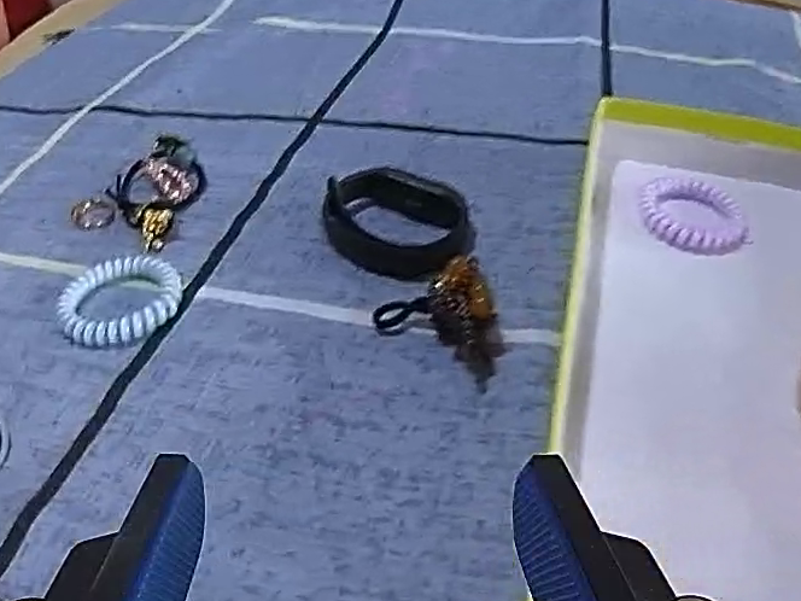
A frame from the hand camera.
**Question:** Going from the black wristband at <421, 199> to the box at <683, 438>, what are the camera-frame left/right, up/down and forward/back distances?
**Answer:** 0.08 m right, then 0.09 m down, then 0.11 m back

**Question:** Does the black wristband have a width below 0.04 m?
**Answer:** No

